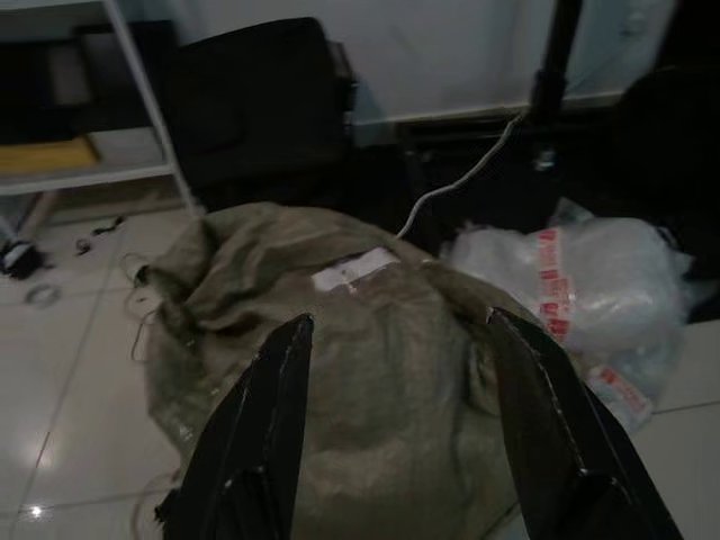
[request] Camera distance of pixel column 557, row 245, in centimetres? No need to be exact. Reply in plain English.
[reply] Pixel column 557, row 245 has a depth from the camera of 89 cm.
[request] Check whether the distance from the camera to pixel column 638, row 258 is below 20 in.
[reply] no
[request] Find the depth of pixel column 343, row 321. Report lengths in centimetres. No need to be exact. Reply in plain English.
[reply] Pixel column 343, row 321 appears at a camera distance of 54 cm.
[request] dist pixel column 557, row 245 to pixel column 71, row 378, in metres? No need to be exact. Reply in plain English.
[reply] The straight-line distance between pixel column 557, row 245 and pixel column 71, row 378 is 1.08 m.
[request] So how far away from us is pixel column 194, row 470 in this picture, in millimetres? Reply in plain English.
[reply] In camera coordinates, pixel column 194, row 470 has a depth of 69 mm.
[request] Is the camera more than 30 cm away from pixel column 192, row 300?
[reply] yes
